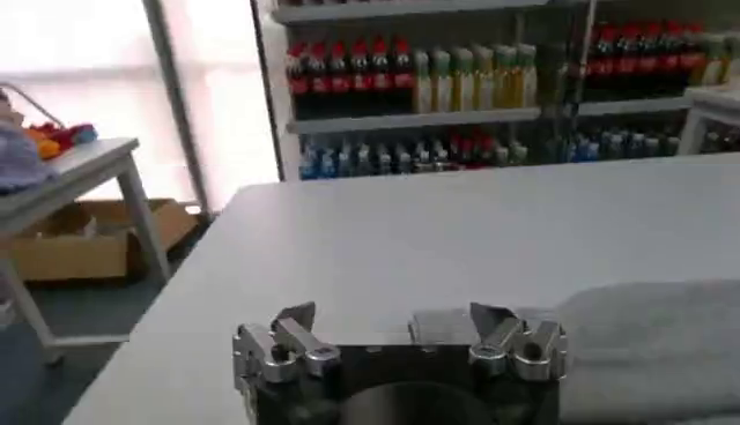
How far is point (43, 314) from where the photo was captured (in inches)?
63.10

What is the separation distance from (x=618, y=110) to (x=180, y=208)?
6.587 ft

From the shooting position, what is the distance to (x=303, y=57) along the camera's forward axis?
4.243 ft

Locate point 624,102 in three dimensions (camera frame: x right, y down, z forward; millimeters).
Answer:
(864, -393, 1287)

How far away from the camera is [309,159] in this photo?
144.7cm

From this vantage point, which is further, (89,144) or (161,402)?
(89,144)

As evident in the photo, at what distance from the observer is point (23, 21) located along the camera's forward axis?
5.838 ft

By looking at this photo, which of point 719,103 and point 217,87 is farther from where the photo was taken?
point 217,87

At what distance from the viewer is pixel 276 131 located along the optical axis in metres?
1.27

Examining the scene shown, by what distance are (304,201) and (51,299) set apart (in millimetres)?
1801

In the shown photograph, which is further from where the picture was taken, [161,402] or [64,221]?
[64,221]

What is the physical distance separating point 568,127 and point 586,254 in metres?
1.02

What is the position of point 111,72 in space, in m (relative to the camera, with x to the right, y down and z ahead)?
(-1.287, -0.721, 1.876)

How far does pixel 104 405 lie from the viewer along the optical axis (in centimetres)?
26.0

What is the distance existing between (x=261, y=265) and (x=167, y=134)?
1924 millimetres

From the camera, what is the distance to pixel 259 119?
196.1 cm

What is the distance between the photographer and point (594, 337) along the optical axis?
0.928 feet

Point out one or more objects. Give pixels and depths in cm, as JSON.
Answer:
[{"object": "grey shirt", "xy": [648, 341], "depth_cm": 27.7}]
